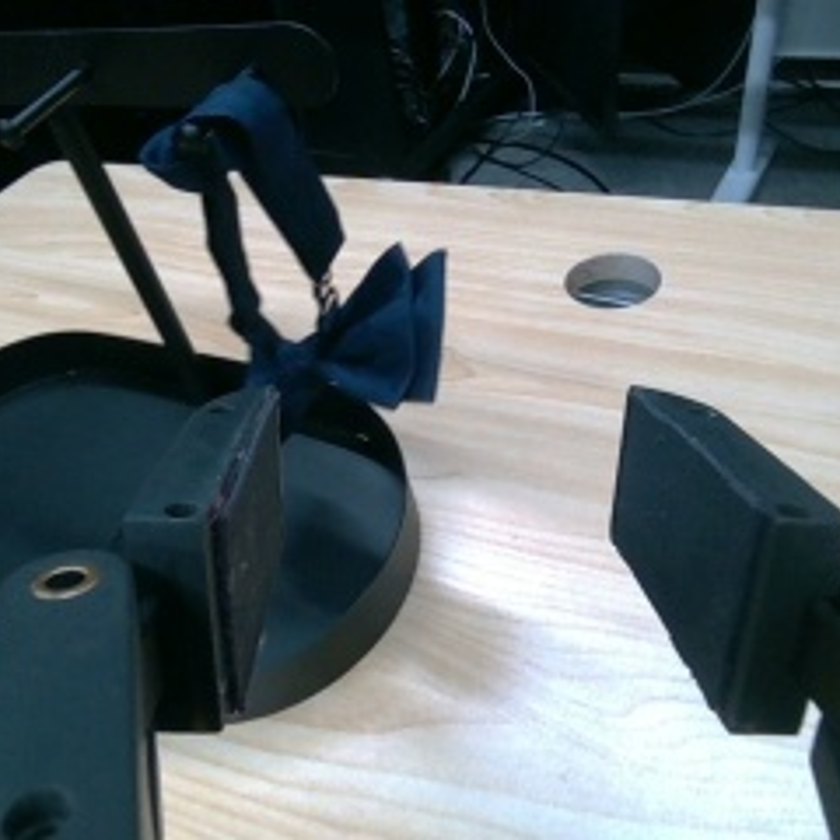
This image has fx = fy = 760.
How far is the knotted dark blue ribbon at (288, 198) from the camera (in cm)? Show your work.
Physical size ≈ 10.5 cm
Edge pixels: (232, 84), (391, 408)
Size in the image = √((391 - 232)² + (408 - 84)²) = 361 px
Distance = focal length · physical size / size in the image = 760 · 10.5 / 361 = 22.1 cm
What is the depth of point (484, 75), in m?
1.870
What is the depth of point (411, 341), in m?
0.235
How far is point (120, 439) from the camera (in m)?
0.394
